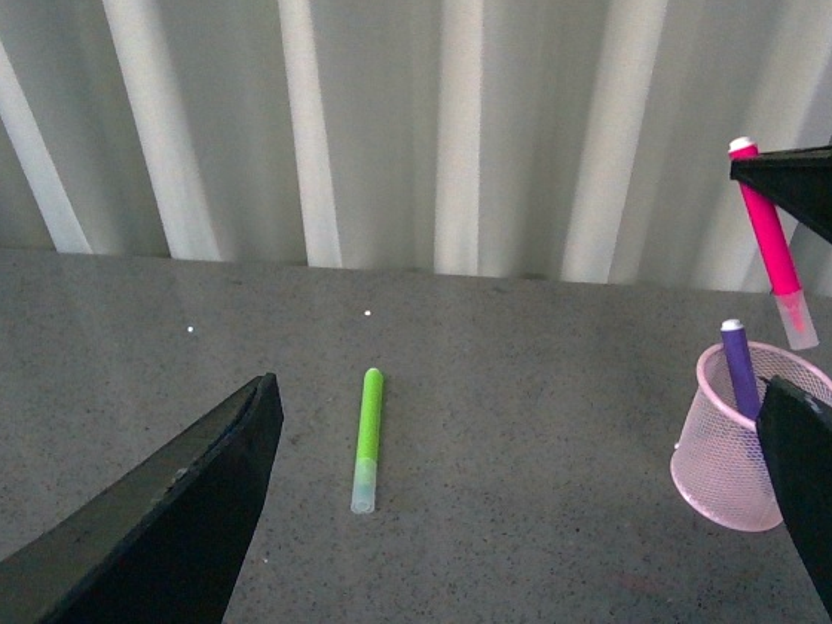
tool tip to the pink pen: 279 mm.
